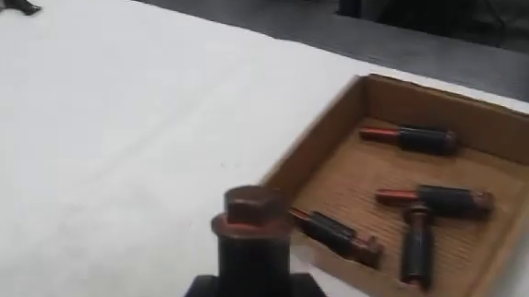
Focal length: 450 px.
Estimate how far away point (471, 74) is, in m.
0.41
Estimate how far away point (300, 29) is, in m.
0.52
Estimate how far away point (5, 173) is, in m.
0.43
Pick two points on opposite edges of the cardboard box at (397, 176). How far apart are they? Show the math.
Physical span ≈ 15.4 cm
Edges: (308, 129), (517, 240)
Span in the image = √((517 - 308)² + (240 - 129)²) = 237 px
